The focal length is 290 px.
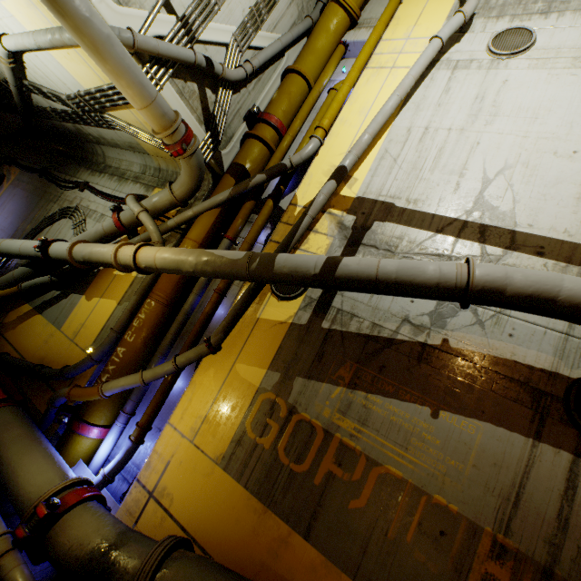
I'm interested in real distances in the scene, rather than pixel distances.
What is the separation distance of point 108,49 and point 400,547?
7878 mm

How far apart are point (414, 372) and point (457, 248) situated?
2.16 m

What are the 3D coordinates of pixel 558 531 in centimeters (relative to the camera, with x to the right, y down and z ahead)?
(302, 271, 327)

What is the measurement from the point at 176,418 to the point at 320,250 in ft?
13.6

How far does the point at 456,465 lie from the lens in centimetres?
378

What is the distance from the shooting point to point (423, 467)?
3.88 m

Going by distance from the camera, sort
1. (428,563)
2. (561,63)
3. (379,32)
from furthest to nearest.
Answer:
(379,32)
(561,63)
(428,563)

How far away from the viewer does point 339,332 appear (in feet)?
16.1

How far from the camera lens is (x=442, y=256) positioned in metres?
4.81

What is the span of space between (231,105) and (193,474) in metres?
7.83

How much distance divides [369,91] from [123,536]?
30.7 feet

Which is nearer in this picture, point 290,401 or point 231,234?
point 290,401

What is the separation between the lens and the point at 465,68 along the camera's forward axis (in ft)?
19.9

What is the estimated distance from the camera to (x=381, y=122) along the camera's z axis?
5.66 meters

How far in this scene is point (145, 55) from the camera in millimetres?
5055

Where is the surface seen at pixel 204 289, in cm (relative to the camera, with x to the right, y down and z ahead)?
(-190, -3, 645)

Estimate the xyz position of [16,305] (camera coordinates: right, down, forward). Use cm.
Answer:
(-789, 43, 838)

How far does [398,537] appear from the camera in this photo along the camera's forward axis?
12.2 feet

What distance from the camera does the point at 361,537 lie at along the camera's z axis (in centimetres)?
383

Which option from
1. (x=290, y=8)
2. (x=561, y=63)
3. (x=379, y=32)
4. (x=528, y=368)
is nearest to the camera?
(x=528, y=368)

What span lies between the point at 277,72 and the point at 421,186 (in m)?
5.33

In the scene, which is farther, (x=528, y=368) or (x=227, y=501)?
(x=227, y=501)

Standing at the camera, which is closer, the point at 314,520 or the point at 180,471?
the point at 314,520
